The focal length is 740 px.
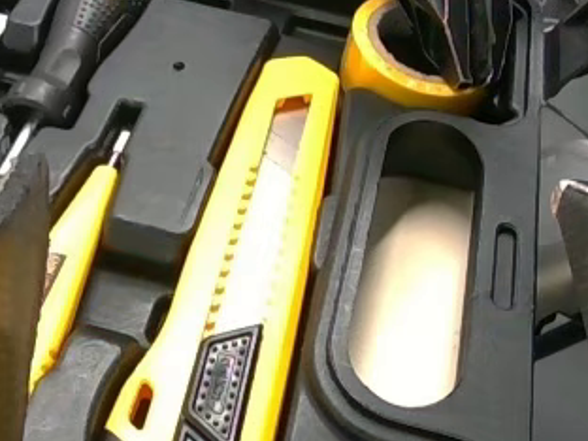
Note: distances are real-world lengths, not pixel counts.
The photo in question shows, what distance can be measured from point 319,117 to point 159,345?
0.277 ft

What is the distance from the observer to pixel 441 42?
211mm

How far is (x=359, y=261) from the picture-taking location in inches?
6.98

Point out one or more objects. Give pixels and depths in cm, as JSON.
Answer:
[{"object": "handle cut-out", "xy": [417, 274], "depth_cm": 19.9}]

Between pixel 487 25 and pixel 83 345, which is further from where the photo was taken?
pixel 487 25

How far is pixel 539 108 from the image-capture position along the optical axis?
0.215 metres

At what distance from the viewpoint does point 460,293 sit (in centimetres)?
19.6

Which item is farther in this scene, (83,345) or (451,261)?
(451,261)

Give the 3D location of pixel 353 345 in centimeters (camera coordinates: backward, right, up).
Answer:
(-17.7, 1.4, -3.0)

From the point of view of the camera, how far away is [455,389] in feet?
0.517

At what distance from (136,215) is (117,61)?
0.057 metres

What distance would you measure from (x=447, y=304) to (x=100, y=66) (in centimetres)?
11.8

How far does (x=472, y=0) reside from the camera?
0.210 meters

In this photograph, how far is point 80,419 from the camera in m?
0.149

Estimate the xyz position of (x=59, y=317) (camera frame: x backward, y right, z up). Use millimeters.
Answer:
(-166, -54, -22)

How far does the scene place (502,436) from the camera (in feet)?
0.496

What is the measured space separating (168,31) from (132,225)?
0.240 ft
